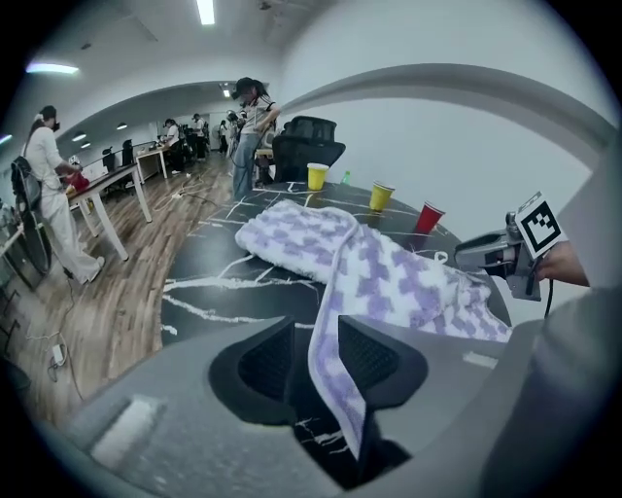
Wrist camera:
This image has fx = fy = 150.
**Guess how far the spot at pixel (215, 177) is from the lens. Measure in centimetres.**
273.9 cm

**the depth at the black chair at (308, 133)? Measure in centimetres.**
79.0 cm

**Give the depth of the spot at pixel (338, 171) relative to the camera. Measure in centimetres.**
144.1 cm

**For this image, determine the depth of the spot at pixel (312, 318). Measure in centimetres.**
16.1 cm

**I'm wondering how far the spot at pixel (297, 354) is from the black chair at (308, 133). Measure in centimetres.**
104.7 cm

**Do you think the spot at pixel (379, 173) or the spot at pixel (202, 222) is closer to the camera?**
the spot at pixel (202, 222)

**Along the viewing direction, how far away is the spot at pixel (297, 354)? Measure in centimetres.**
12.8 cm

